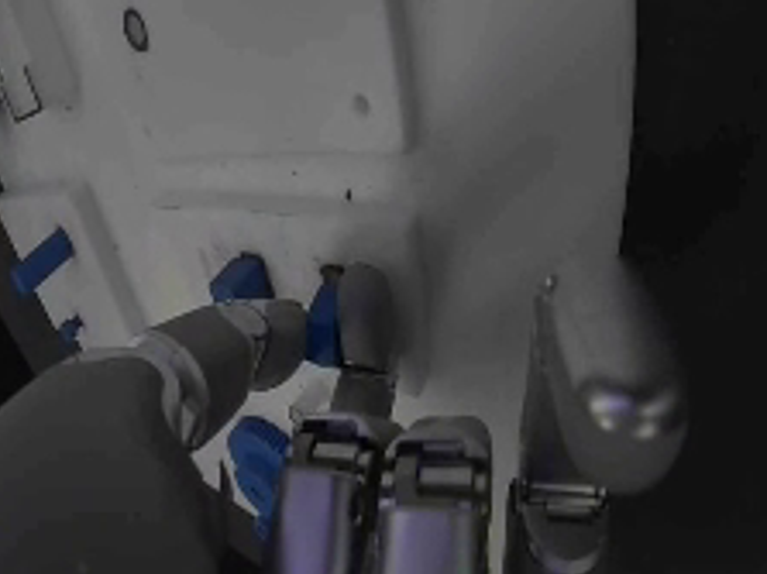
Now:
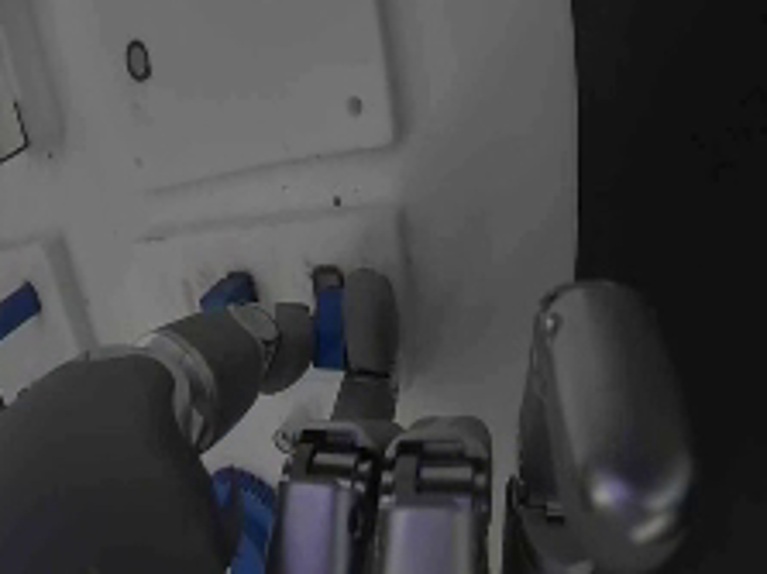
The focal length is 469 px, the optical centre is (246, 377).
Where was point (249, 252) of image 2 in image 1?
[260, 235]
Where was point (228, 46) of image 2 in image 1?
[223, 24]
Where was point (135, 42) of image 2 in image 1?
[131, 11]
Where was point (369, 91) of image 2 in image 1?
[377, 89]
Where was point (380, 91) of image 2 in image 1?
[388, 89]
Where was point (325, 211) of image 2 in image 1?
[335, 203]
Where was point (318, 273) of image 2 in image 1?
[325, 268]
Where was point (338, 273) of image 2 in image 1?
[341, 269]
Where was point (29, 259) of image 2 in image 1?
[59, 207]
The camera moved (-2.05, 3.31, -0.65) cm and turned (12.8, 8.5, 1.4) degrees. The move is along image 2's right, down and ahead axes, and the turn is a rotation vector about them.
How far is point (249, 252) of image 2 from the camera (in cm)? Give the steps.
Match in image 1: (260, 235)
Lens distortion: too large to triangulate
Depth by eye ≈ 16.5 cm
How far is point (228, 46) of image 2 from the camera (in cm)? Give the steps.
Match in image 1: (223, 24)
Lens distortion: too large to triangulate
Depth by eye ≈ 13.4 cm
